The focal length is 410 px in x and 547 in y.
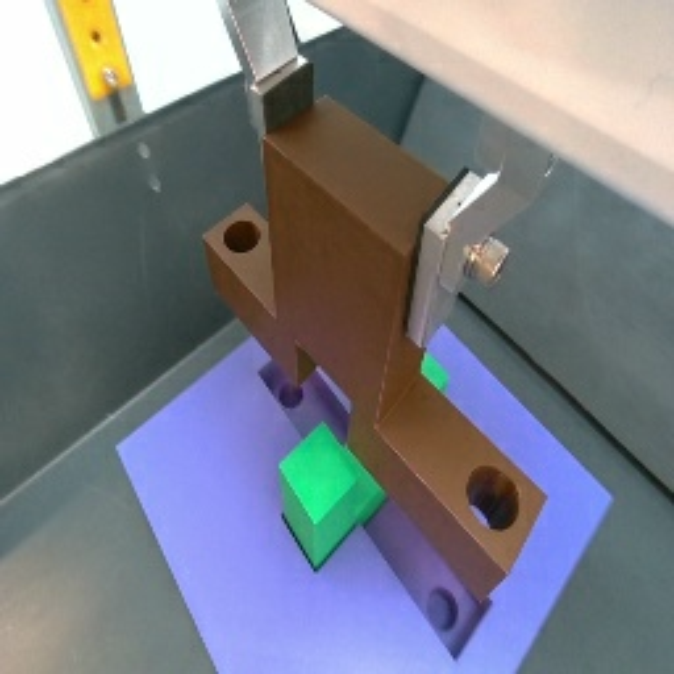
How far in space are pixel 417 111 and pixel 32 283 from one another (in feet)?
1.190

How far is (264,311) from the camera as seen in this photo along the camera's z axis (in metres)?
0.192

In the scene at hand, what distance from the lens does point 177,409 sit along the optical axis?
0.281m

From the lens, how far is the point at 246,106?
0.327 metres

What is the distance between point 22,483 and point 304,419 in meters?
0.216

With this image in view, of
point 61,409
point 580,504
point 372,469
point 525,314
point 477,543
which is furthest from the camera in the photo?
point 525,314

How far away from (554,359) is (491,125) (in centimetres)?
31.5

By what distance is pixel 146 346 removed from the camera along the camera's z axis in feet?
1.116

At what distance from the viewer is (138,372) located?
13.48 inches

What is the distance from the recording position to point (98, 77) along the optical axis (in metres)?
0.297

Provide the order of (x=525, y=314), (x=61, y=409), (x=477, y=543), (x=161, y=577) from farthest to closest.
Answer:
1. (x=525, y=314)
2. (x=61, y=409)
3. (x=161, y=577)
4. (x=477, y=543)

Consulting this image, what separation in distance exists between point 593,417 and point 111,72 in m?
0.437

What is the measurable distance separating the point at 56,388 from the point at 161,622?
0.149m

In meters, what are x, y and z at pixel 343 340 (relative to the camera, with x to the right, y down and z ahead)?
(0.005, 0.001, 0.149)

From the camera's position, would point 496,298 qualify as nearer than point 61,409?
No

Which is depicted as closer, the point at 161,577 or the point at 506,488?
the point at 506,488

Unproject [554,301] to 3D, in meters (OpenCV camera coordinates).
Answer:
(0.197, -0.023, 0.358)

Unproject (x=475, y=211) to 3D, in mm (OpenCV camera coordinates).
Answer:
(35, -23, 99)

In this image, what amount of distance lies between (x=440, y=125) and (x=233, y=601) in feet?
1.214

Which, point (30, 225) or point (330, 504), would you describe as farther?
point (30, 225)

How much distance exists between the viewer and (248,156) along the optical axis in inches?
13.49

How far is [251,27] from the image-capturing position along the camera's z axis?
0.123 meters

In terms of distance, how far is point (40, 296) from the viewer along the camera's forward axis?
276 mm
